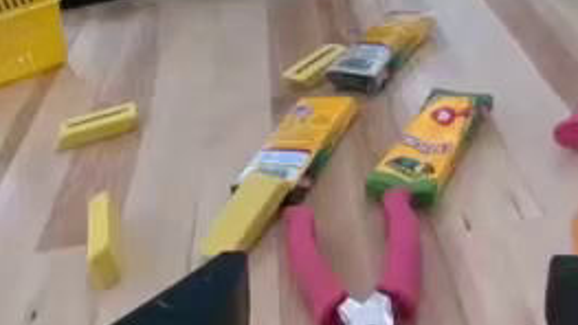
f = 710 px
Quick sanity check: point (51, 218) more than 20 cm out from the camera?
yes
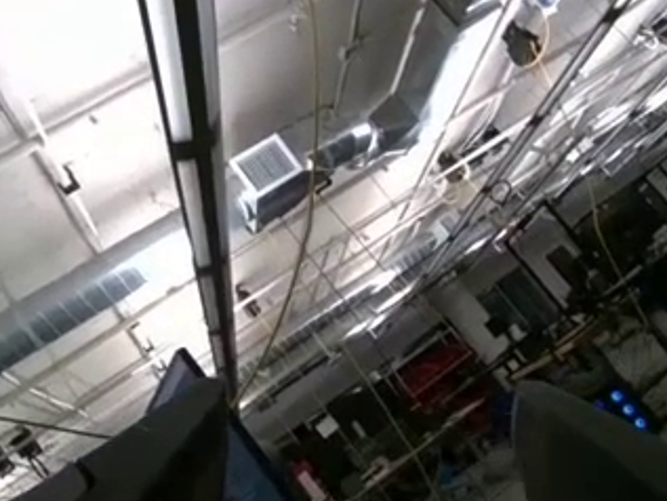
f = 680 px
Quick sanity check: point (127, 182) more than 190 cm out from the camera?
yes
